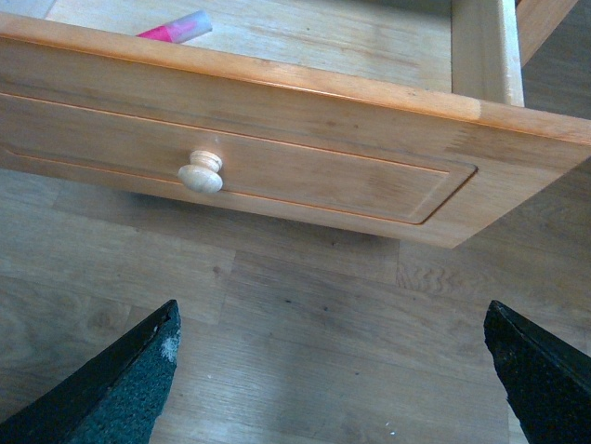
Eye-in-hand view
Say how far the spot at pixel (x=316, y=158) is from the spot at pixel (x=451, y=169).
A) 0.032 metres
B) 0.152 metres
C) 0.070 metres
C) 0.070 metres
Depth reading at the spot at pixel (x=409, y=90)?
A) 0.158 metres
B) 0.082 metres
A) 0.158 metres
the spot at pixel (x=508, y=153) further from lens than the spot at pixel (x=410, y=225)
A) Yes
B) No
B) No
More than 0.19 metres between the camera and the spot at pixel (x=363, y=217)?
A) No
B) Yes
B) Yes
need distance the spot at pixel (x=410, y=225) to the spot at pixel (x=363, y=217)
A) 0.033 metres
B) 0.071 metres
A) 0.033 metres
